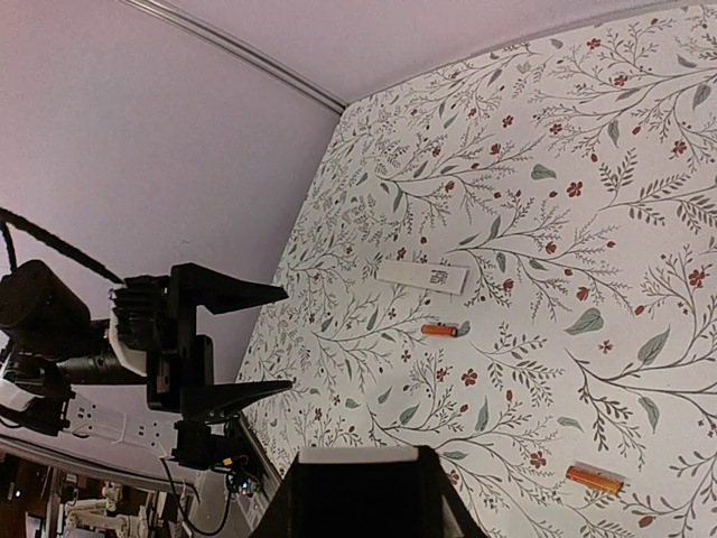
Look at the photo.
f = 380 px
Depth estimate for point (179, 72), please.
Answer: 69.1 centimetres
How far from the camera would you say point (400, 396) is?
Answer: 40.0 centimetres
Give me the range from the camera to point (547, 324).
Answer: 29.2 centimetres
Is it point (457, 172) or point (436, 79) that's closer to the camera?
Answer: Point (457, 172)
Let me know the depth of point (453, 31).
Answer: 49.6 centimetres
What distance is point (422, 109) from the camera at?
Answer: 56.5 centimetres
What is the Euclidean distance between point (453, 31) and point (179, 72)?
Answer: 57.0 centimetres
